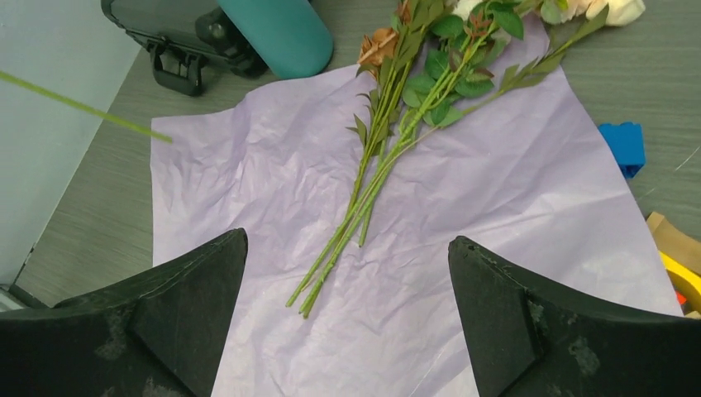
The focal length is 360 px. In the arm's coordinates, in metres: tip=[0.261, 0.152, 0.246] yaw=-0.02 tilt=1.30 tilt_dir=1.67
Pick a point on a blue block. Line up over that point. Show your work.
Blue block: at (622, 136)
Going straight down, the gripper lands at: (437, 302)
Offset right in the picture ≈ 0.175 m
Offset up in the picture ≈ 0.131 m
Picture right, in the arm's axes = (cos(yaw), sin(yaw)) = (cos(-0.02), sin(-0.02)) = (1.000, -0.020)
Picture up, in the arm's axes = (-sin(yaw), cos(yaw)) = (0.020, 1.000)
Move = offset right × picture right + offset up × picture up = 0.175 × (1.000, -0.020) + 0.131 × (0.020, 1.000) = (0.178, 0.128) m
Target = tip + move = (0.261, 0.152) + (0.178, 0.128) = (0.439, 0.280) m
Length of the move = √(0.178² + 0.128²) = 0.219 m
Lined up already (within 0.02 m)? 0.219 ≥ 0.02, so no
